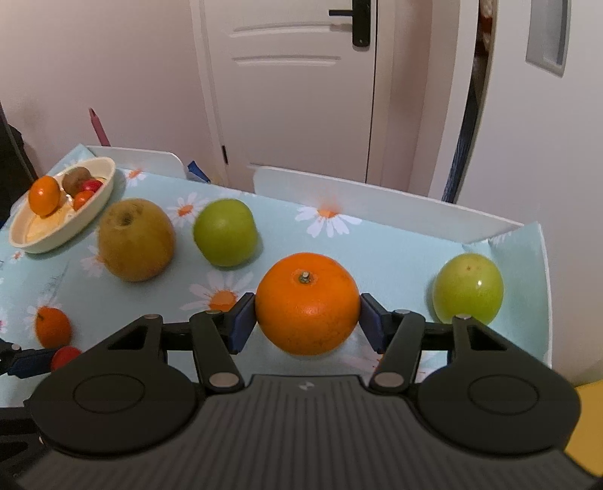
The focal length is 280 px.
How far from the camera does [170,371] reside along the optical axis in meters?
0.055

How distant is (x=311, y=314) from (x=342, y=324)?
1.5cm

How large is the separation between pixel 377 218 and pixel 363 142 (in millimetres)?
948

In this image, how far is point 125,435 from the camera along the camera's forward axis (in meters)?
0.033

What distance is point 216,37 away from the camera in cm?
99.8

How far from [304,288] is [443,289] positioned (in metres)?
0.105

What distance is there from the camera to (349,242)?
0.242m

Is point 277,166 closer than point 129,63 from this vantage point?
No

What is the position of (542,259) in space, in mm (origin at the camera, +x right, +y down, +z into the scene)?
(171, 20, 147)

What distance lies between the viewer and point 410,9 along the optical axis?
2.235ft

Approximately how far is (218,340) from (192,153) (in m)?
1.389

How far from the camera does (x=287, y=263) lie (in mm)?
130

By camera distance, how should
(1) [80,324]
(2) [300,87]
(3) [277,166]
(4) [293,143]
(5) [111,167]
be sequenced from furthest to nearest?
1. (3) [277,166]
2. (4) [293,143]
3. (2) [300,87]
4. (5) [111,167]
5. (1) [80,324]

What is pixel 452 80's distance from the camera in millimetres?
210

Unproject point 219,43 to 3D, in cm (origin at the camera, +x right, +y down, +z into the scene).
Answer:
(-38.6, -84.3, 101.3)

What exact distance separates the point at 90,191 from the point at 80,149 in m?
0.188

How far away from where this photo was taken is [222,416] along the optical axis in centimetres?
4.4

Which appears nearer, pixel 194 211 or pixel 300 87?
pixel 194 211

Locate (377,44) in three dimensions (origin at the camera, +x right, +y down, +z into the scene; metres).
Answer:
(0.256, -0.666, 0.817)

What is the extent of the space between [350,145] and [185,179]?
3.077ft

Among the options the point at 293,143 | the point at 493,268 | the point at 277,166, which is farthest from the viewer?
the point at 277,166

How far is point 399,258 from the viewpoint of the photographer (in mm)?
227
